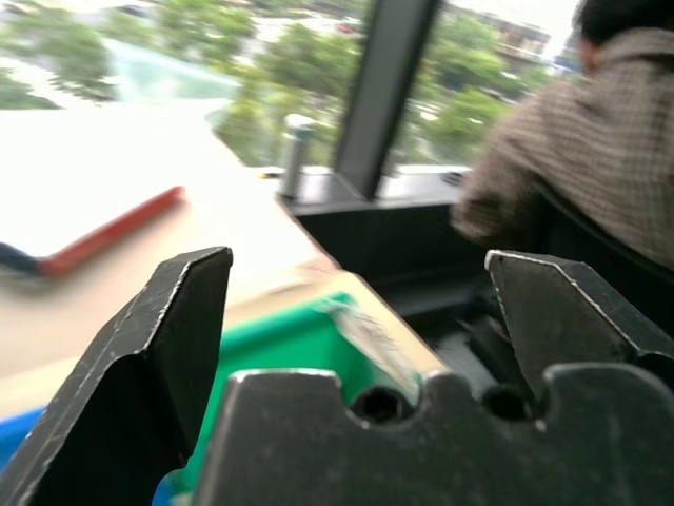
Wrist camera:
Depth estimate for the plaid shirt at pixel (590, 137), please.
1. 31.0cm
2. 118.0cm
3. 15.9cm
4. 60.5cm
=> 4
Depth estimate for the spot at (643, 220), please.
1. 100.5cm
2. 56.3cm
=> 2
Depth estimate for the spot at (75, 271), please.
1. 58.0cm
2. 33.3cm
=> 2
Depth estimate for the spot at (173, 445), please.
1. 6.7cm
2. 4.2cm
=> 1
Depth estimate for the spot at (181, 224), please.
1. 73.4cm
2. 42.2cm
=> 2
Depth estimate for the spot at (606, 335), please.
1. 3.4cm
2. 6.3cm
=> 2
